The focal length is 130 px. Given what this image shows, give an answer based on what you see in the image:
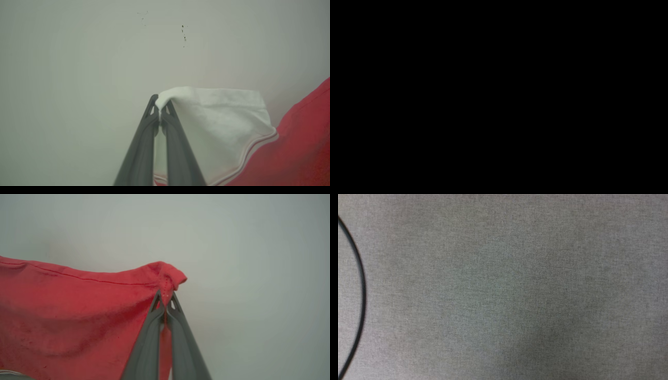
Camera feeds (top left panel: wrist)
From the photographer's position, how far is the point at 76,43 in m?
0.301
